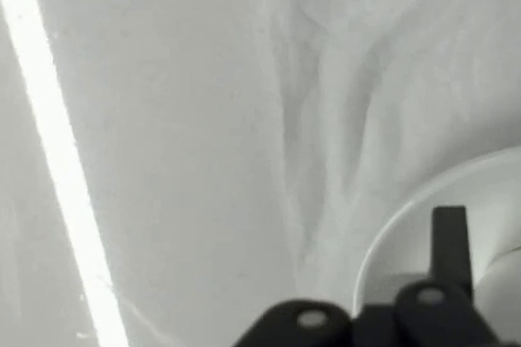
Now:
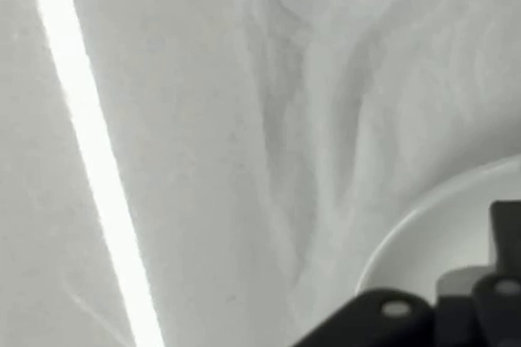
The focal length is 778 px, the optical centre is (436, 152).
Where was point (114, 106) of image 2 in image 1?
[144, 100]
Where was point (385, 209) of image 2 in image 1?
[387, 195]
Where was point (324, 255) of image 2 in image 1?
[329, 236]
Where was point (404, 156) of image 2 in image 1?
[406, 148]
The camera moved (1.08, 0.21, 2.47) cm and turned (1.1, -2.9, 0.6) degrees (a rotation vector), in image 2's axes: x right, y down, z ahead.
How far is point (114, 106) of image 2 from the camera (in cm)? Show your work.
Same point in image 1: (144, 100)
Lens distortion: small
Corrected for the turn = (144, 100) rotated by (-1.1, 2.9, -0.6) degrees = (188, 119)
Disparity in x = 188 − 114 = 74 px
Pixels from centre = 188 − 436 = -248 px
Depth = (focal length × move right − pixels from centre × move ahead) ÷ disparity = (778 × 1.08 − (-248) × 2.47) ÷ 74 = (840.24 − (-612.56)) ÷ 74 = 1452.8 ÷ 74 = 19.6 cm
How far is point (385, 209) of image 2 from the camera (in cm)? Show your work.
Same point in image 1: (387, 195)
Lens distortion: small
Corrected for the turn = (387, 195) rotated by (-1.1, 2.9, -0.6) degrees = (427, 210)
Disparity in x = 427 − 385 = 42 px
Pixels from centre = 427 − 436 = -9 px
Depth = (focal length × move right − pixels from centre × move ahead) ÷ disparity = (778 × 1.08 − (-9) × 2.47) ÷ 42 = (840.24 − (-22.23)) ÷ 42 = 862.47 ÷ 42 = 20.5 cm
